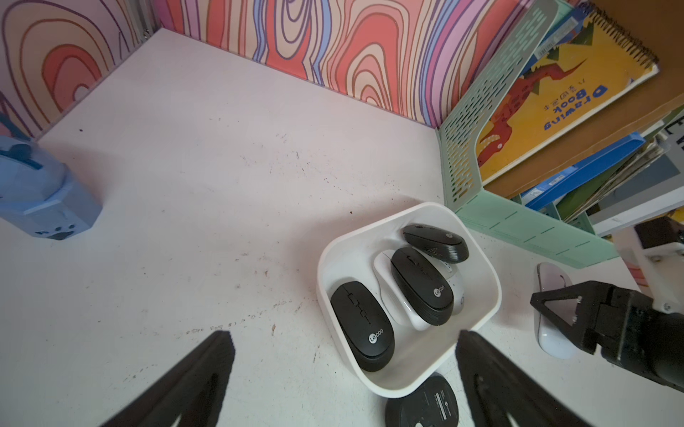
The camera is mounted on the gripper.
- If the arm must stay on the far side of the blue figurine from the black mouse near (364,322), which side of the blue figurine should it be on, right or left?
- left
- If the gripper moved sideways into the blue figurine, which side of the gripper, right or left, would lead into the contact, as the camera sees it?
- left
